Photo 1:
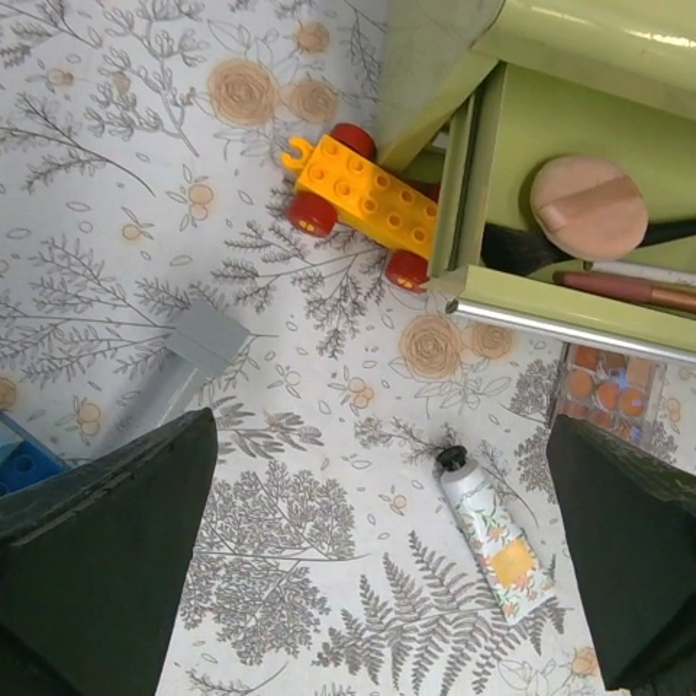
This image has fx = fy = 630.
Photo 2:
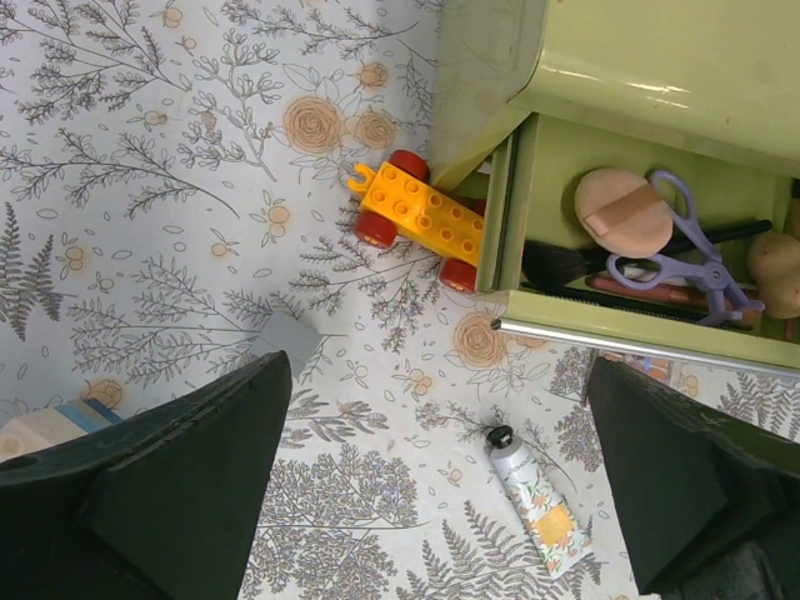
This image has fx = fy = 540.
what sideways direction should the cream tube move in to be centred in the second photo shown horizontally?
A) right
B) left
B) left
